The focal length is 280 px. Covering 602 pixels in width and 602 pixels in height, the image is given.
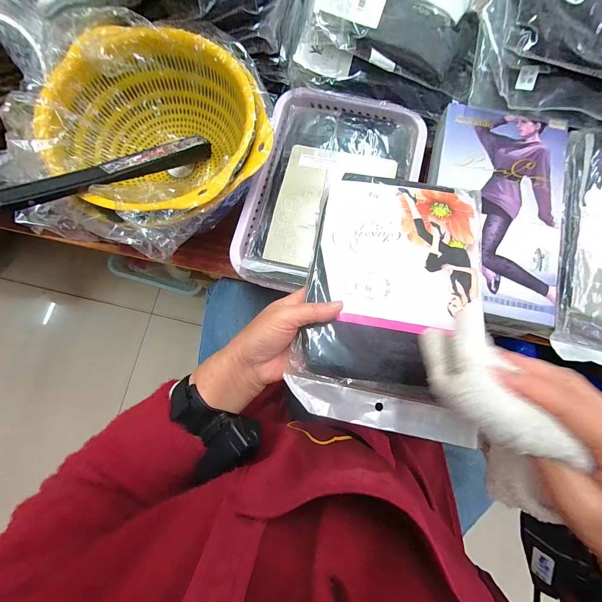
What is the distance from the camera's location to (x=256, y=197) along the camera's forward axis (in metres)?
0.392

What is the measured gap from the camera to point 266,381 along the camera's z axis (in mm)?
270

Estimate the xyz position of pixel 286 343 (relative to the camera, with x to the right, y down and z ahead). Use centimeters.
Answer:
(-1.3, 3.9, 26.2)

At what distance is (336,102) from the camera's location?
42.3cm

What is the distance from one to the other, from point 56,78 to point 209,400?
1.389ft

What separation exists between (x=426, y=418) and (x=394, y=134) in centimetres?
37.6

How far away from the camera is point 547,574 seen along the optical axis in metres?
0.219

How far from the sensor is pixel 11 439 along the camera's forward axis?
128.1cm

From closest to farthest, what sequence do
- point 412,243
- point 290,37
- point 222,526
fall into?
1. point 222,526
2. point 412,243
3. point 290,37

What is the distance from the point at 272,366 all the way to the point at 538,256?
0.331 m

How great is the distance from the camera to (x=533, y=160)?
351mm

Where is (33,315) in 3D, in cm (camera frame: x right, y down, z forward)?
(-106.6, 5.9, 112.7)

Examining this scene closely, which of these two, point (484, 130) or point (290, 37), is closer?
point (484, 130)

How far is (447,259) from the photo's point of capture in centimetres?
30.7

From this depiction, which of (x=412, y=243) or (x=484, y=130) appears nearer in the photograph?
(x=412, y=243)

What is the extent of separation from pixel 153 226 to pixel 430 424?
0.349 m

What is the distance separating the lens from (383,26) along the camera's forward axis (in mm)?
369

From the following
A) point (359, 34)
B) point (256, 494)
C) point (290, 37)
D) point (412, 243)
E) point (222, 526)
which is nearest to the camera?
point (222, 526)

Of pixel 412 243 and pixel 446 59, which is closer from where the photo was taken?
pixel 412 243

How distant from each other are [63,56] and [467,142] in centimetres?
51.3

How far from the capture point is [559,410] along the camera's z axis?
16.3 centimetres

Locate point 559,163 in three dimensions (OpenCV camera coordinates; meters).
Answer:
(0.319, -0.169, 0.348)

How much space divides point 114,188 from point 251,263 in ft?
0.575
